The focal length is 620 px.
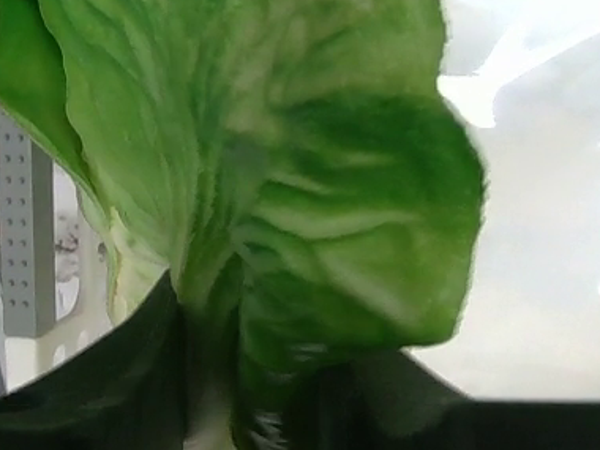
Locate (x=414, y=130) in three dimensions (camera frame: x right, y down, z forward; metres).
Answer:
(0.016, -0.013, 0.087)

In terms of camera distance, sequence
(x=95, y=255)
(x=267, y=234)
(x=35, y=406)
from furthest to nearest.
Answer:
(x=95, y=255), (x=267, y=234), (x=35, y=406)

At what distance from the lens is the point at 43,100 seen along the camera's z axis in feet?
0.37

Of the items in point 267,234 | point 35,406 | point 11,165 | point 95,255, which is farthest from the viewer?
point 95,255

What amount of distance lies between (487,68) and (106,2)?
184mm

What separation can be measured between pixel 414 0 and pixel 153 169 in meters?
0.05

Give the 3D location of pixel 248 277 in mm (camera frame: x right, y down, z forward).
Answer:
(-8, 8, 96)

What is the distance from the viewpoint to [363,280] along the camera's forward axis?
9.0 centimetres

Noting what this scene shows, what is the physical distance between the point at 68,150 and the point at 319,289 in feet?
0.19

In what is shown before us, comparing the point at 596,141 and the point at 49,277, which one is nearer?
the point at 49,277

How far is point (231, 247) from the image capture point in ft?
0.33

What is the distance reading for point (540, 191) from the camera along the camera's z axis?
9.94 inches

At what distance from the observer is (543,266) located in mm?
258

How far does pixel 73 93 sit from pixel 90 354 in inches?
1.81

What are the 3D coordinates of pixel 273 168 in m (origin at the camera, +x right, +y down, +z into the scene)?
(-0.004, -0.008, 0.090)

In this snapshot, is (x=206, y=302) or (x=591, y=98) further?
(x=591, y=98)

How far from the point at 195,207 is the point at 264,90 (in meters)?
0.02

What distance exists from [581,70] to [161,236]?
0.20m

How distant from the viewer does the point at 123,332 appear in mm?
102

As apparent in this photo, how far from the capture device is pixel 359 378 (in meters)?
0.08

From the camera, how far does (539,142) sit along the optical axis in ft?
0.82

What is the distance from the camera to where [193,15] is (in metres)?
0.09

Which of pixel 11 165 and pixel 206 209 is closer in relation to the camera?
pixel 206 209
